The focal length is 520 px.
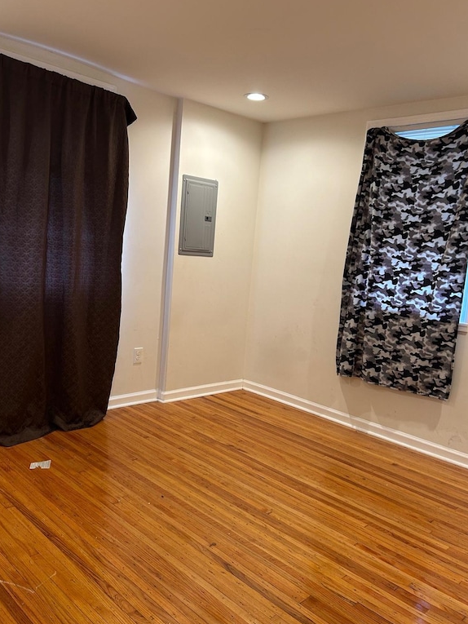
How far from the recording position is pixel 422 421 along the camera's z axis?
149 inches

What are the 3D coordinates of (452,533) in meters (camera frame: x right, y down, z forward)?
(1.12, 1.14, 2.70)

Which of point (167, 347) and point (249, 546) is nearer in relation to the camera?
point (249, 546)

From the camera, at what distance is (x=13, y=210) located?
316cm

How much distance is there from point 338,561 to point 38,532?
1.35 m

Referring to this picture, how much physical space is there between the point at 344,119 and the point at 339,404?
228 cm

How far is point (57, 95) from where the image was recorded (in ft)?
10.8

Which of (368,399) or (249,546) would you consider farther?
(368,399)

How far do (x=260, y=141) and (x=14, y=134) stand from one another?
91.5 inches

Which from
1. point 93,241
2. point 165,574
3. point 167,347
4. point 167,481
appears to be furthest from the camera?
point 167,347

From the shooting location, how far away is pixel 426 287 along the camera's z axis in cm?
370

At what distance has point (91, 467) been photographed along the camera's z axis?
3.02 metres

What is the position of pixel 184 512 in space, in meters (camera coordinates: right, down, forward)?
(-0.25, 1.01, 2.63)

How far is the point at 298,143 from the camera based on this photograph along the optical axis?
449 cm

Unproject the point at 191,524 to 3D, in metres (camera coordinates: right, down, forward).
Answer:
(-0.21, 1.03, 2.53)

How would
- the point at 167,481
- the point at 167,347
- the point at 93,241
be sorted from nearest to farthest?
the point at 167,481
the point at 93,241
the point at 167,347

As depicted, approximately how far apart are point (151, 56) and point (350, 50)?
3.95 feet

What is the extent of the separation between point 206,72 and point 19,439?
8.70 ft

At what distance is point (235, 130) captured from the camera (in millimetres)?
4528

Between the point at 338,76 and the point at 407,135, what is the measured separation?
840 millimetres

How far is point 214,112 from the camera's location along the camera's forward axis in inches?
171

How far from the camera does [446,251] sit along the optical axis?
3.58 meters

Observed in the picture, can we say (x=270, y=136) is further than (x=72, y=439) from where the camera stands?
Yes
